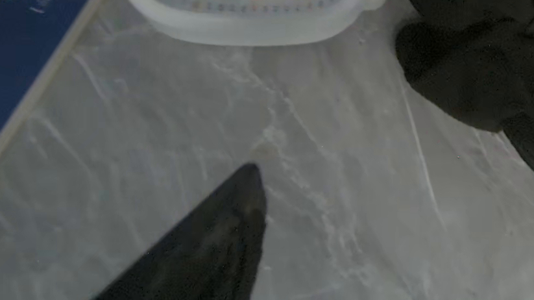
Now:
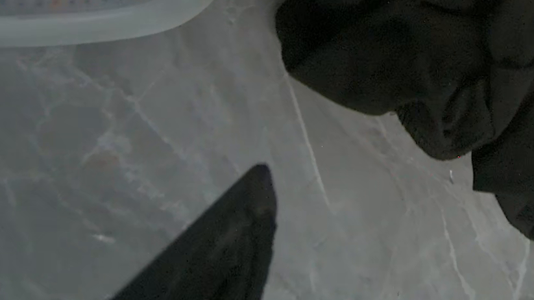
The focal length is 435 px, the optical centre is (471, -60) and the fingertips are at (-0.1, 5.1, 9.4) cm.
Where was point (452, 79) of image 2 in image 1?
out of view
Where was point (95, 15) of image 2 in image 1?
[279, 21]
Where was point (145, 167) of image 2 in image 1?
[296, 160]
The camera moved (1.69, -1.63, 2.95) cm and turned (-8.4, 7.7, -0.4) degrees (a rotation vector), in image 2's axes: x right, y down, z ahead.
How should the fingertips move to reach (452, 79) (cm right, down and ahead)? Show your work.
Same point in image 1: out of view, so can't triangulate
Depth: about 20.0 cm
Right of the camera: about -0.9 cm
Down from the camera: about 6.0 cm
Offset = (right, down, depth) - fingertips = (-0.9, 6.0, 20.0) - (-0.1, 5.1, 9.4) = (-0.8, 0.9, 10.6) cm
Between the fingers? no
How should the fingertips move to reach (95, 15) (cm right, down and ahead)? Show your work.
Same point in image 1: (279, 21)
Lens distortion: small
Corrected for the turn = (279, 21) rotated by (8.4, -7.7, 0.4) degrees = (208, -42)
Shift in x = 208 - 95 = 113 px
Pixels from centre = 208 - 471 = -263 px
Depth = (focal length * move right - pixels from centre * move ahead) / shift = (435 * 1.69 - (-263) * 2.95) / 113 = (735.15 - (-775.85)) / 113 = 1511 / 113 = 13.4 cm
Right of the camera = (x - centre x) * depth / focal length = (95 - 471) * 13.4 / 435 = -11.6 cm
Down from the camera = (y - centre y) * depth / focal length = (15 - (-60)) * 13.4 / 435 = 2.3 cm
Offset = (right, down, depth) - fingertips = (-11.6, 2.3, 13.4) - (-0.1, 5.1, 9.4) = (-11.5, -2.8, 4.0) cm
Between the fingers? no
